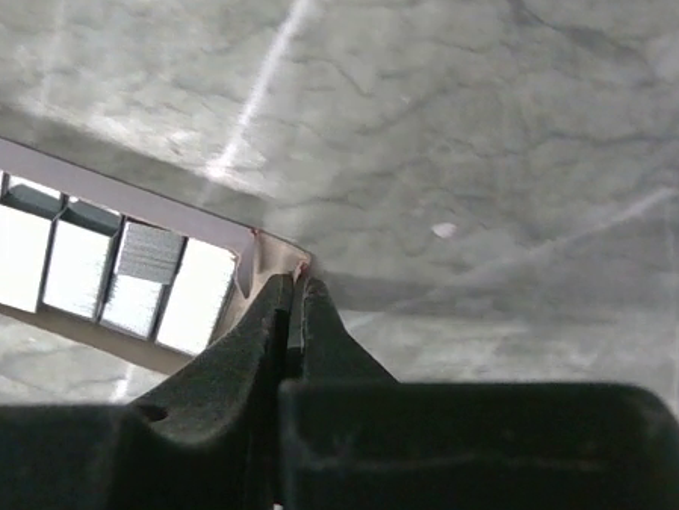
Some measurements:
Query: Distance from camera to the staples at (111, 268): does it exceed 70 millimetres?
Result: yes
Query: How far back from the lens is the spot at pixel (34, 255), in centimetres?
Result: approx. 14.8 centimetres
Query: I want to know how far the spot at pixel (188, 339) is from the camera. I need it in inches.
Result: approx. 6.3 inches
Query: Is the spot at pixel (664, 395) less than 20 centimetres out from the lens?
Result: yes
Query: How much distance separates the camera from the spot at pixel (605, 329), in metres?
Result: approx. 0.152 metres
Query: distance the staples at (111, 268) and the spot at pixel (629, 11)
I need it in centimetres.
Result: approx. 12.1 centimetres
